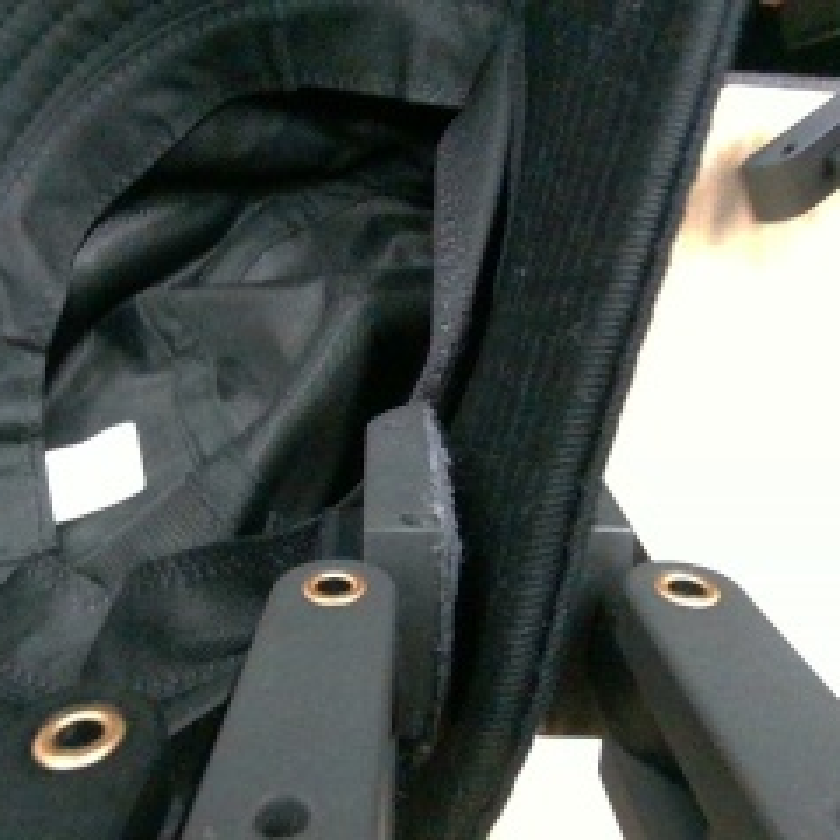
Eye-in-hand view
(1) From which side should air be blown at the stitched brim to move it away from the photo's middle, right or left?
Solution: left
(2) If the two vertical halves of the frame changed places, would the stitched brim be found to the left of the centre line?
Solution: yes
